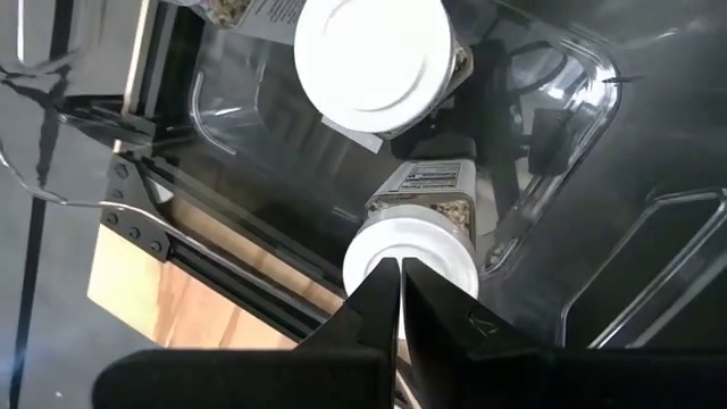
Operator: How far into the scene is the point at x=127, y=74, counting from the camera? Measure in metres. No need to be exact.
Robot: 0.25
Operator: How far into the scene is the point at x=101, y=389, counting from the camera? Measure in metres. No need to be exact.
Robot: 0.04
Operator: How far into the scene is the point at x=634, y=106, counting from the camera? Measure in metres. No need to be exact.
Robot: 0.18
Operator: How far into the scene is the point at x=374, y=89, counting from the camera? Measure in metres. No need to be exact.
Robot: 0.10
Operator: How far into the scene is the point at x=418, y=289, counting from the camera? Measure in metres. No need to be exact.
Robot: 0.08
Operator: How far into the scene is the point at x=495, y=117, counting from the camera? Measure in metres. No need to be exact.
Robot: 0.20
